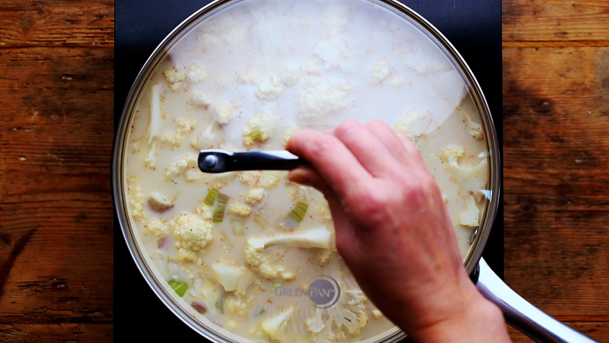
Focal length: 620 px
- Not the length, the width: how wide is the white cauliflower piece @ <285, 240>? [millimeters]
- 35 mm
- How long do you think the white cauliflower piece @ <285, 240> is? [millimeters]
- 66 mm
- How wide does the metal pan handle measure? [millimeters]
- 21 mm
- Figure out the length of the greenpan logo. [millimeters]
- 49 mm
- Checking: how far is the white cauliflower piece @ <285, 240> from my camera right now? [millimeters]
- 460 mm
